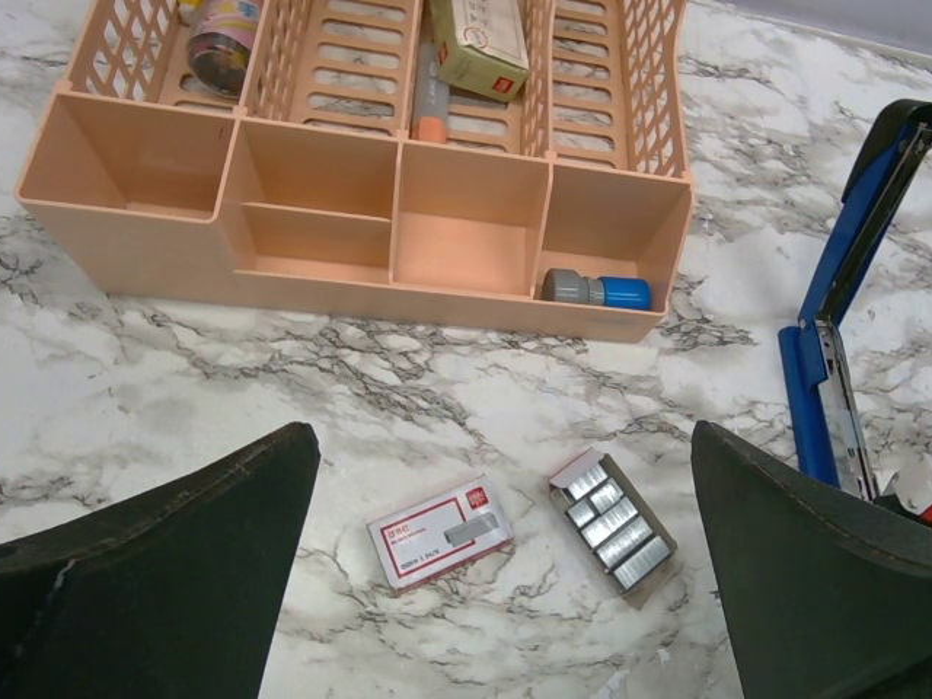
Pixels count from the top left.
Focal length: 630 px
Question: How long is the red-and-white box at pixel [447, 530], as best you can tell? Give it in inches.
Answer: 2.6

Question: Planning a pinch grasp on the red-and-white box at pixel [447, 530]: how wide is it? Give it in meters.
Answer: 0.037

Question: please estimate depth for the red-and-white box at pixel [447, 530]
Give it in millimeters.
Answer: 328

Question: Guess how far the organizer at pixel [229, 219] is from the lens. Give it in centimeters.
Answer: 30.7

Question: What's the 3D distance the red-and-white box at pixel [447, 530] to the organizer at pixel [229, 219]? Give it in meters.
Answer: 0.191

